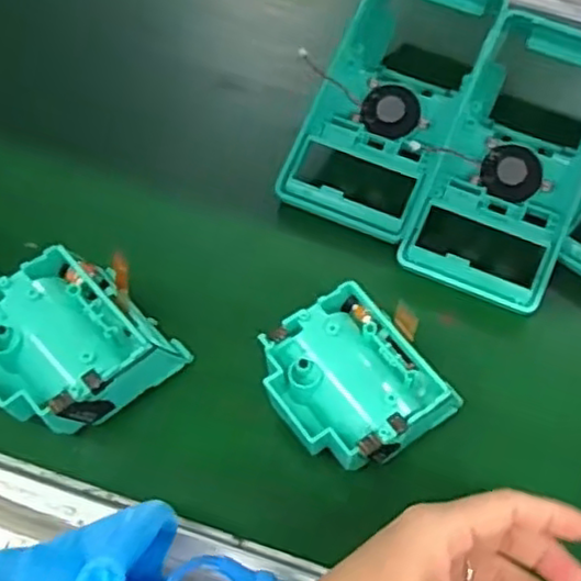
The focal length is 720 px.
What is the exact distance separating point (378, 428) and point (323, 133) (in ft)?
0.63

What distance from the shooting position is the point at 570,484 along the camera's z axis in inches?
12.43

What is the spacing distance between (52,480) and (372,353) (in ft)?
0.52

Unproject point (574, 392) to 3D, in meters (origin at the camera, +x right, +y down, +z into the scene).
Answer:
(0.144, 0.052, 0.345)

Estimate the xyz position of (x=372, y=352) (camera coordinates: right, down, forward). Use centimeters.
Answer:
(4.0, 2.9, 32.6)

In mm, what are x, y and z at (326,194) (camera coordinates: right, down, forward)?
(23, -53, 415)

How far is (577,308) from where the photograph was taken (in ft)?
1.25

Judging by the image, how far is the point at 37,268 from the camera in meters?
0.36

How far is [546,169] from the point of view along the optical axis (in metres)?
0.40

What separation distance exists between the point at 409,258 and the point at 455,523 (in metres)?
0.16

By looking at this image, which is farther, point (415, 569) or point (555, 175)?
point (555, 175)

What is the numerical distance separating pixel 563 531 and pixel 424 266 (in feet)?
0.53

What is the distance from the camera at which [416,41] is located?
0.51 meters

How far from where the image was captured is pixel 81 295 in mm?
347

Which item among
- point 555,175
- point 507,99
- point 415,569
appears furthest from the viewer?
point 507,99

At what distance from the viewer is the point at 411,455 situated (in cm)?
32.9

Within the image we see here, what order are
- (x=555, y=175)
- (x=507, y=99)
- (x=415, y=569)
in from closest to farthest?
1. (x=415, y=569)
2. (x=555, y=175)
3. (x=507, y=99)

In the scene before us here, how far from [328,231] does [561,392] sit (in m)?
0.16

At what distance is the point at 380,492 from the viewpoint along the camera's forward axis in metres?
0.32

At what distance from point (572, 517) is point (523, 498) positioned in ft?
0.08

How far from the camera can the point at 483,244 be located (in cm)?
40.1

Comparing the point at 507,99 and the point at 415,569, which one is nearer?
the point at 415,569
